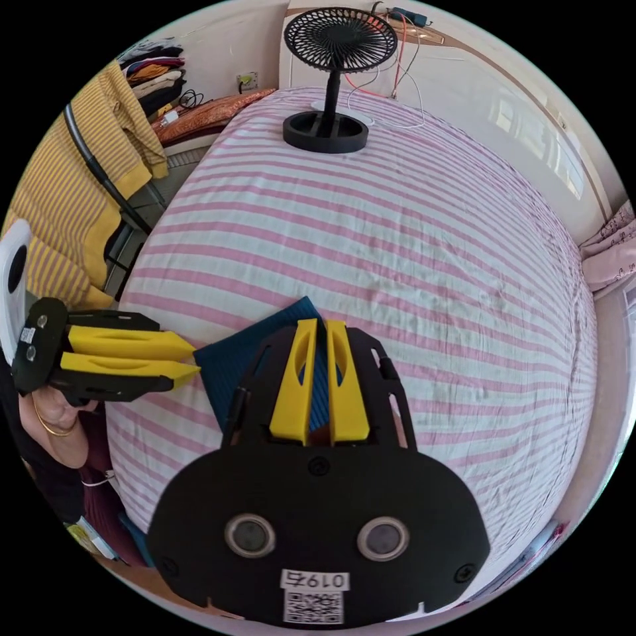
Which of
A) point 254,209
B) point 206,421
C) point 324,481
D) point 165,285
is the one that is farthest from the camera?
point 254,209

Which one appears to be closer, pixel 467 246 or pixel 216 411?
pixel 216 411

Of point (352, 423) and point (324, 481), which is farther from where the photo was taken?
point (352, 423)

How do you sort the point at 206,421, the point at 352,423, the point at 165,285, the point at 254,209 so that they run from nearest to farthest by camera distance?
the point at 352,423, the point at 206,421, the point at 165,285, the point at 254,209

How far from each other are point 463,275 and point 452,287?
0.103 ft

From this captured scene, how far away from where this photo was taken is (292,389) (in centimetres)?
7.3

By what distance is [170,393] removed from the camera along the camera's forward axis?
0.470ft

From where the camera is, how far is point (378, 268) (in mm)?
189

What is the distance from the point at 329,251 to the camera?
0.188 meters

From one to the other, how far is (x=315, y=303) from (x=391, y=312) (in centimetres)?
7.7

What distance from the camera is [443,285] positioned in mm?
191

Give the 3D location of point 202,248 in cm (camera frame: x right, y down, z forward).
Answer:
(-13.5, -8.3, 17.7)

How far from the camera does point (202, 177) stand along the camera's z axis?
0.200m

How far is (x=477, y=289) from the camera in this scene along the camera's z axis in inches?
7.65

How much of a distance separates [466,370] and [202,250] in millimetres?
331

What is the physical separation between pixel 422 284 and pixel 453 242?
0.324 feet

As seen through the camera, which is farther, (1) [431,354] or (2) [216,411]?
(1) [431,354]

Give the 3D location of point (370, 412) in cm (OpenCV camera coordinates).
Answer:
(1.9, 3.5, 6.5)

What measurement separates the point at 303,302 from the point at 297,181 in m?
0.175

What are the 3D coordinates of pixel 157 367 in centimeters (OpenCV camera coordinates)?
(-13.1, 3.6, 11.1)

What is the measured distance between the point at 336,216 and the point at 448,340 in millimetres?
191

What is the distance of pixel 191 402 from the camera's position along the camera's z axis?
0.144 metres

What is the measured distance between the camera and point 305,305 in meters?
0.169
